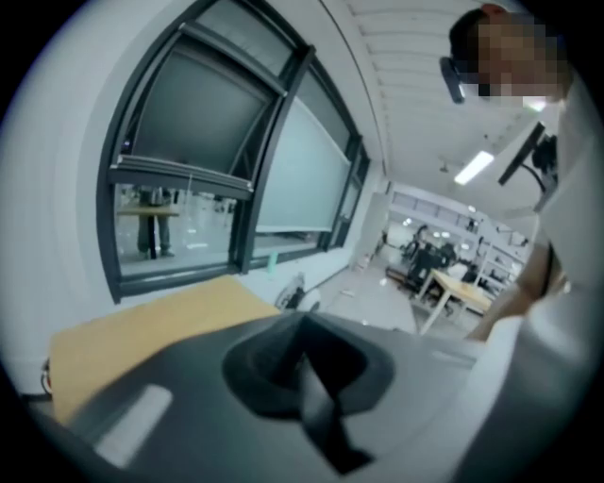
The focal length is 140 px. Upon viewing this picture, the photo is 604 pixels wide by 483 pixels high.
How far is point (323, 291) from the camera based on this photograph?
1833 millimetres

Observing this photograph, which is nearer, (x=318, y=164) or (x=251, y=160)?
(x=251, y=160)

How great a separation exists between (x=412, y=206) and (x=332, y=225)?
4644 millimetres

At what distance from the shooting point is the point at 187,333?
0.804ft

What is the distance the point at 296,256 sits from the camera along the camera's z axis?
1787 millimetres

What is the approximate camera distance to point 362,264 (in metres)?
2.68

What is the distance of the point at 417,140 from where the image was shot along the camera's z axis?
5.343ft

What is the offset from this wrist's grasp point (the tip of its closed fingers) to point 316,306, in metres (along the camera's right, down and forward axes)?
(0.105, 0.511, 1.068)

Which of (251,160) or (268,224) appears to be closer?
(251,160)

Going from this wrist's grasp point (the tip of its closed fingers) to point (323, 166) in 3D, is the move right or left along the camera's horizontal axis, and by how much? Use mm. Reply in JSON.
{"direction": "right", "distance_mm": 226}

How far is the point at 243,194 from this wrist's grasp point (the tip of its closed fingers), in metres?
0.98

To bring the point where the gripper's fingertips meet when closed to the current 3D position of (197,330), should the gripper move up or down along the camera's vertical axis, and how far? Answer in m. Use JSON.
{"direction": "down", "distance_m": 0.163}

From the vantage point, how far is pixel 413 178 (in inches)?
110.81

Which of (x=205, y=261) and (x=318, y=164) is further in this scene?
(x=318, y=164)

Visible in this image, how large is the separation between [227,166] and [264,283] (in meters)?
0.99

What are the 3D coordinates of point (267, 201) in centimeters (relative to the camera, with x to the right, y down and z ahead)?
(-31.0, -34.6, 117.4)

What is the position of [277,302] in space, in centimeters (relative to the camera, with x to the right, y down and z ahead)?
(-21.9, 51.7, 114.7)

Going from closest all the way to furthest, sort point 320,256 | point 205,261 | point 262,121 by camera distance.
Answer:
point 262,121
point 205,261
point 320,256

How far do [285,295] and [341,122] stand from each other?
2.29 m

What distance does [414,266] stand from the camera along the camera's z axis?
87.61 inches

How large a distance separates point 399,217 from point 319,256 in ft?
15.45

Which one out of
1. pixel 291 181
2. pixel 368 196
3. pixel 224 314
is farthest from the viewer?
pixel 368 196

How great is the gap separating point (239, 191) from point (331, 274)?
5.811 feet

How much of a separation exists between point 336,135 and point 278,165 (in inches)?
46.40

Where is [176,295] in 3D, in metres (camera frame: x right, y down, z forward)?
(-0.379, 0.162, 0.328)

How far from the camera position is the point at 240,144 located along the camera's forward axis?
940 millimetres

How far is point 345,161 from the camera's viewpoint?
1.95 metres
